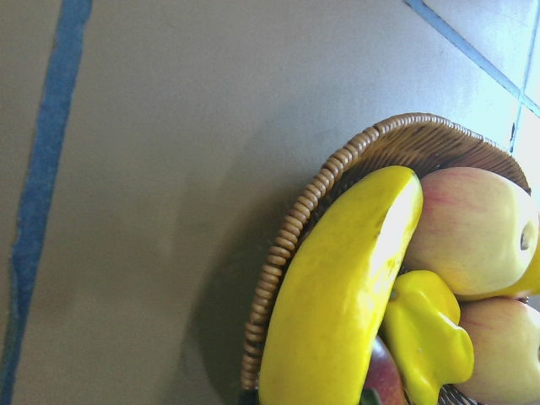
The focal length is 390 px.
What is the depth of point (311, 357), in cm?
13.7
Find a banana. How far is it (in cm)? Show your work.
Position in the image: (336, 287)
Edge pixels: (287, 270), (386, 303)
Apparent size = √((386 − 287)² + (303 − 270)²) = 104 px
Actual size ≈ 4.0 cm
Depth = focal length × actual size ÷ apparent size = 390 × 4.0 ÷ 104 = 15.0 cm
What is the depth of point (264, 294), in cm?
16.0
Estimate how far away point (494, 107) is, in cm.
35.9
